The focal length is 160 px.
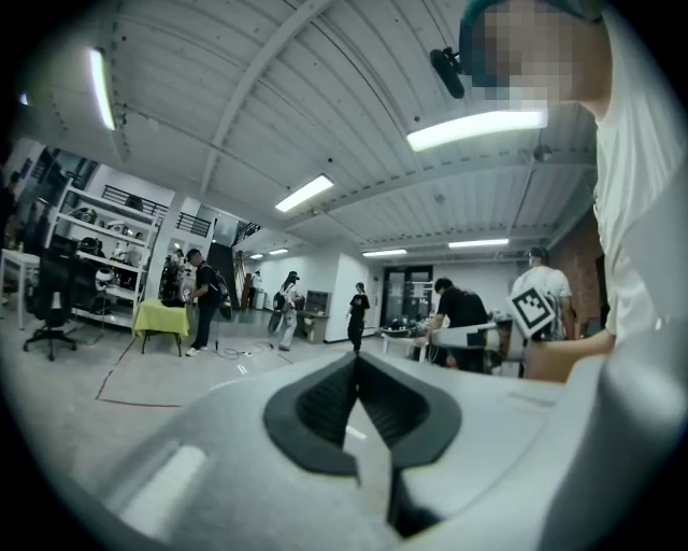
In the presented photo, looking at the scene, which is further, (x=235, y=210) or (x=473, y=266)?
(x=473, y=266)

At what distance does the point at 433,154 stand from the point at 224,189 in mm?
3939

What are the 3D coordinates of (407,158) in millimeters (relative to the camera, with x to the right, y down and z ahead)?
(779, -1548, 1830)

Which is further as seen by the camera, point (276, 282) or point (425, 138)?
point (276, 282)

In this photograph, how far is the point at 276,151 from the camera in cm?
185.8

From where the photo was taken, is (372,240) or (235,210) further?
(372,240)

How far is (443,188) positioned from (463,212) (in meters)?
0.864

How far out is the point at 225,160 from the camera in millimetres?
1954

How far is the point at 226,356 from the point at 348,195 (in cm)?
350.0

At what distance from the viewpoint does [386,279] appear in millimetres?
6239

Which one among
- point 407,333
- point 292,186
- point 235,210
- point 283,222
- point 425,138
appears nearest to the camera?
point 425,138

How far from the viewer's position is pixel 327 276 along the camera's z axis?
4593 mm

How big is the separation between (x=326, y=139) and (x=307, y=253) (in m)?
3.849

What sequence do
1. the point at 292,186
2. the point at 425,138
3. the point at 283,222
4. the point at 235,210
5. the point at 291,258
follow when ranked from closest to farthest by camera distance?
the point at 425,138
the point at 292,186
the point at 235,210
the point at 283,222
the point at 291,258

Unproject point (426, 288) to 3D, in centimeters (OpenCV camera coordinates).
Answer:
(270.9, 52.2, 540.7)

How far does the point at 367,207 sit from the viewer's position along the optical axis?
10.187ft

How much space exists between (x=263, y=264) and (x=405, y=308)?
6.079 metres

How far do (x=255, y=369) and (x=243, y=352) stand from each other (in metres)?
0.676

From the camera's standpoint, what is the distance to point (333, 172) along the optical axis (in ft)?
7.443

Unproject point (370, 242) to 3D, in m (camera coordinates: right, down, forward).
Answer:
(0.640, -0.980, 4.929)

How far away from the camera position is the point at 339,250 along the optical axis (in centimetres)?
457.1

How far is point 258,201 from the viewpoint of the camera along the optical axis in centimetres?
320.4

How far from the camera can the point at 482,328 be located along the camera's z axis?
0.212 meters
